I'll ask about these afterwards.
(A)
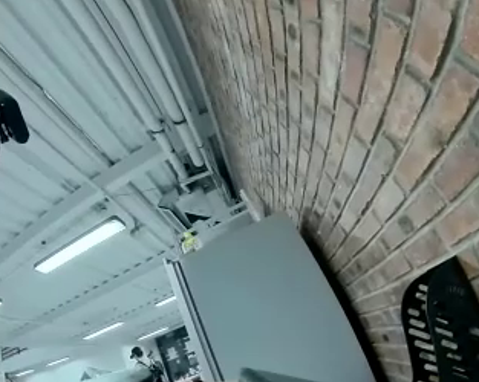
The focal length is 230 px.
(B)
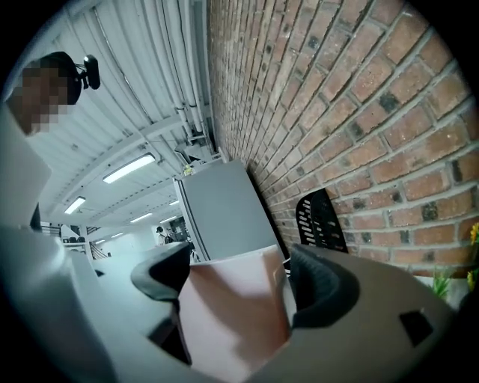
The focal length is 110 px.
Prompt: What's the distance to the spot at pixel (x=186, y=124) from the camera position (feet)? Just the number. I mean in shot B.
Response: 4.5

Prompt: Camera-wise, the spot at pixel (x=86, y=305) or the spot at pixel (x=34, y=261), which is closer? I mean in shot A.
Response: spot at pixel (x=34, y=261)

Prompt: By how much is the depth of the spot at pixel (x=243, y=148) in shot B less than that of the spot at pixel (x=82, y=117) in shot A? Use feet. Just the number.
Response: 2.1

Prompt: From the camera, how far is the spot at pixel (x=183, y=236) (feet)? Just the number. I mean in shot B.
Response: 12.8

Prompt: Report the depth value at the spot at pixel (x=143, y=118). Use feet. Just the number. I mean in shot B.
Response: 4.0

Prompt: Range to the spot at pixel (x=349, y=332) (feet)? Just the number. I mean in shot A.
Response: 2.2

